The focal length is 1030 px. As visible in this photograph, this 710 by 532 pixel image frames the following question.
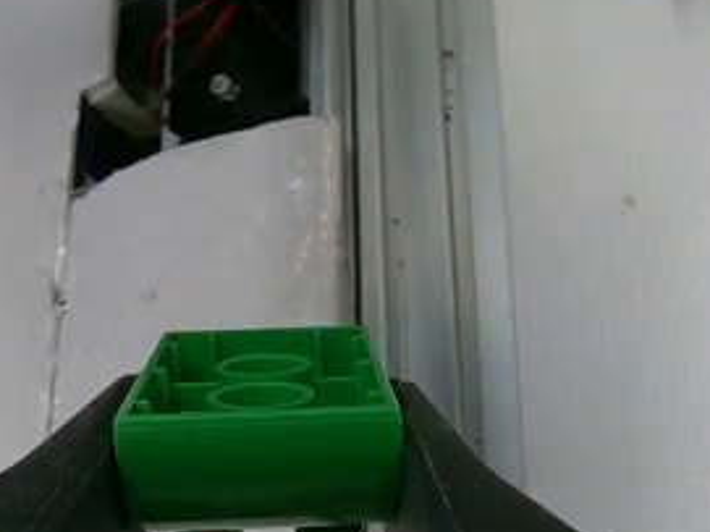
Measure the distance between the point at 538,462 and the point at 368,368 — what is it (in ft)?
0.75

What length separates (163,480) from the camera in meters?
0.11

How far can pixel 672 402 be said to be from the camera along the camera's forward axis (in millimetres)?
345

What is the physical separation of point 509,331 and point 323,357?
9.20 inches

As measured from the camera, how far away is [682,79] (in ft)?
1.25

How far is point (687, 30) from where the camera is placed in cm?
38.6

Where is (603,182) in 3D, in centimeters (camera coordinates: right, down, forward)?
(9.1, -3.1, 38.1)

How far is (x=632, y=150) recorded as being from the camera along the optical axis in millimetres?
380

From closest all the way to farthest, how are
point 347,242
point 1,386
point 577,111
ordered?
point 577,111 < point 347,242 < point 1,386

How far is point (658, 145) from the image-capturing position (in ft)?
1.24

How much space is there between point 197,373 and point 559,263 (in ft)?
0.82

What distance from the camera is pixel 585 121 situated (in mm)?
392

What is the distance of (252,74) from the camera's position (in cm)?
45.9

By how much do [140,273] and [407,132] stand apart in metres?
0.13

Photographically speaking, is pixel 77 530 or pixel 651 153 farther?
pixel 651 153

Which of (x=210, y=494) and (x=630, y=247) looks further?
(x=630, y=247)

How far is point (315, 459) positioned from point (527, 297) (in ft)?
0.90

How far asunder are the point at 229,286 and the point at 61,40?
7.57 inches

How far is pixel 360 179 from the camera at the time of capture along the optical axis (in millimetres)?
436

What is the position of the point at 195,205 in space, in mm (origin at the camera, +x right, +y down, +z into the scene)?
(-71, -27, 452)

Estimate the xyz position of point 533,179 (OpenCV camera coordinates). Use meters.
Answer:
(0.067, -0.033, 0.394)

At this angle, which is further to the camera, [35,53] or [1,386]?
[35,53]

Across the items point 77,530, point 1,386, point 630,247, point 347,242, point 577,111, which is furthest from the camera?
point 1,386
